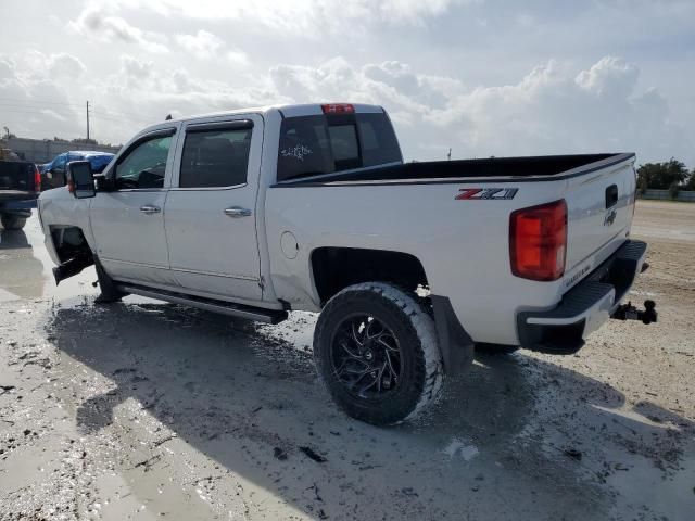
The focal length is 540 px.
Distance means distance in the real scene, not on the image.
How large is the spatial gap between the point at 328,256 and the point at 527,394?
1.74 meters

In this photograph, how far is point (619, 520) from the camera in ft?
8.33

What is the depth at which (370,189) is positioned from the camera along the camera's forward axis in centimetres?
319

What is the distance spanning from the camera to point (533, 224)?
8.69ft

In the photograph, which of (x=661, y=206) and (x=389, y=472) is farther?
(x=661, y=206)

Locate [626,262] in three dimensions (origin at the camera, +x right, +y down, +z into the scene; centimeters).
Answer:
(192, 1, 371)

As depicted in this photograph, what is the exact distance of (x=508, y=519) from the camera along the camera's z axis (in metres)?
2.53

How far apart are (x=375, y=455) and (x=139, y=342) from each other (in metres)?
2.72

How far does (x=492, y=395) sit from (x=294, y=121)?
8.20ft

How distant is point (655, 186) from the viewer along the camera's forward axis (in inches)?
1805

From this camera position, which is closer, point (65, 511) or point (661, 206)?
point (65, 511)

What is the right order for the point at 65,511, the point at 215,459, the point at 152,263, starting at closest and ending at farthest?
1. the point at 65,511
2. the point at 215,459
3. the point at 152,263

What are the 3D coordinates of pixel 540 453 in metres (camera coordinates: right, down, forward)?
(1.11, 1.11, 3.10)

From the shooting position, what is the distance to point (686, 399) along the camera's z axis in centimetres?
378

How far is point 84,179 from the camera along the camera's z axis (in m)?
5.03

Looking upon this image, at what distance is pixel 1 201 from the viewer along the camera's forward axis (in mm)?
9984

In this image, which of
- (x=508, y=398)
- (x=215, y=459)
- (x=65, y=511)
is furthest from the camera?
(x=508, y=398)

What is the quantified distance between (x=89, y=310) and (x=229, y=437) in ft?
11.0

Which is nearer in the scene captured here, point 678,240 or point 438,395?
point 438,395

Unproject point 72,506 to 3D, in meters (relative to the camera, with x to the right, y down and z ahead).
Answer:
(-1.32, 1.18, 2.58)

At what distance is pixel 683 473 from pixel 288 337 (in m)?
3.25

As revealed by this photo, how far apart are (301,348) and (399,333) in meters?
1.79

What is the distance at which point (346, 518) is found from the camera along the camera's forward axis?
253 cm
